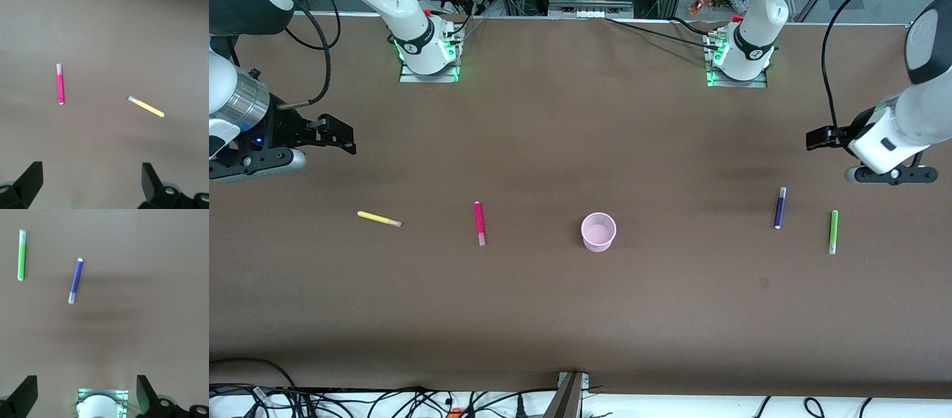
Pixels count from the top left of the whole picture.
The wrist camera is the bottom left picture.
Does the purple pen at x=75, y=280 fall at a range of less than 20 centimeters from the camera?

No

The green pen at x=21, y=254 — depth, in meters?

0.445 meters

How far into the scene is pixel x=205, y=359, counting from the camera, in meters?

0.573 meters

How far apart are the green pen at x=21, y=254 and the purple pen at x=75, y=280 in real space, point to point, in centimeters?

15.9 centimeters

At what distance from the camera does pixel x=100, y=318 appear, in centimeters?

52.2 centimeters

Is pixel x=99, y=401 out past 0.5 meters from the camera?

Yes

